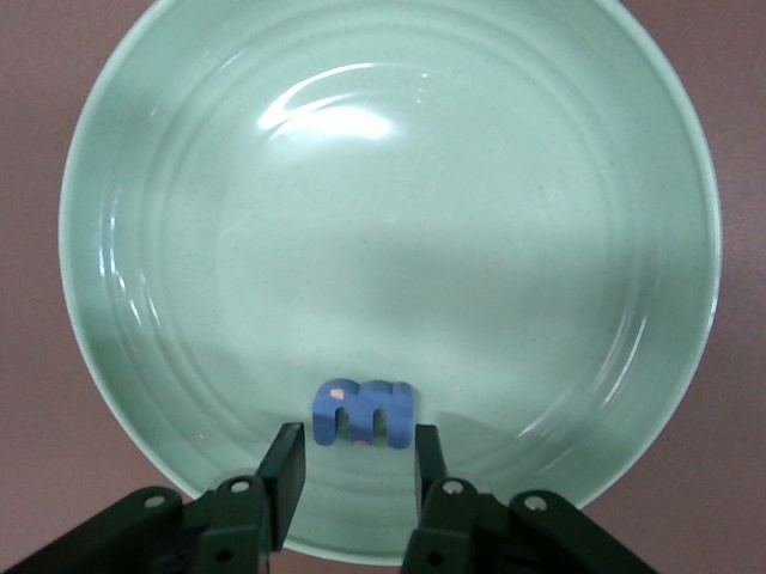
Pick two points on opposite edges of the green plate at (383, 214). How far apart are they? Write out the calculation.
Actual size ~ 19.7 cm
Edge pixels: (64, 282), (718, 282)
Size in pixels = 718 - 64 = 654 px
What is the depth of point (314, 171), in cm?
15.6
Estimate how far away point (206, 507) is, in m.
0.11
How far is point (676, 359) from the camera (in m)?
0.14
